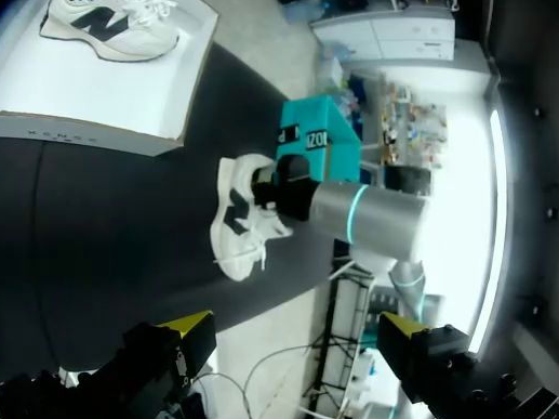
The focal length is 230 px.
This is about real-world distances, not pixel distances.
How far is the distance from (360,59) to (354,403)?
5.652 metres

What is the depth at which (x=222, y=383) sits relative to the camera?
4.801 ft

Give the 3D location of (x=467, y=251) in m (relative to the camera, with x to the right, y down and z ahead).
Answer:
(2.594, 0.529, 2.333)

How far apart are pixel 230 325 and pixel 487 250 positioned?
3432 mm

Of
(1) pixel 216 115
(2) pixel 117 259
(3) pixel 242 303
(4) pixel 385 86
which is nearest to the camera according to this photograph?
(2) pixel 117 259

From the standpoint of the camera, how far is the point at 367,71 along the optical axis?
2978 mm

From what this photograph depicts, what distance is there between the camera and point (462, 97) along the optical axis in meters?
2.467

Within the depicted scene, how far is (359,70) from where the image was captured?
301.9cm

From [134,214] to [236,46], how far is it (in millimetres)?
1670

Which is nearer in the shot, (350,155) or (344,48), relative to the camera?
(350,155)

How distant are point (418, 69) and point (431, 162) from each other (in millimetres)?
1470

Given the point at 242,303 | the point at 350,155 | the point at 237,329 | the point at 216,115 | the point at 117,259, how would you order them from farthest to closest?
the point at 237,329 → the point at 350,155 → the point at 242,303 → the point at 216,115 → the point at 117,259

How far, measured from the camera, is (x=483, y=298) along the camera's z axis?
207.1 cm

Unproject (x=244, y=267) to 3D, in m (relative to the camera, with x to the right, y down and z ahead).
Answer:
(-0.082, 0.134, 0.515)

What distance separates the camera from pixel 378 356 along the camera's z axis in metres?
2.614

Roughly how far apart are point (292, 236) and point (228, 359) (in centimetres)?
142.0

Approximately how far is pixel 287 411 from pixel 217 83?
391.0 centimetres

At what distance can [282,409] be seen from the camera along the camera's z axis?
2342 millimetres

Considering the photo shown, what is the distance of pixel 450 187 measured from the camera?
256.8 cm

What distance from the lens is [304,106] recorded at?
25.38 inches

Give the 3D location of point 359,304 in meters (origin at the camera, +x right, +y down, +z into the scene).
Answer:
(1.226, 1.463, 3.154)

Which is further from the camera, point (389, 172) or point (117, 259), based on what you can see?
point (389, 172)

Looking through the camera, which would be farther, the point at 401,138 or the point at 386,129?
the point at 401,138
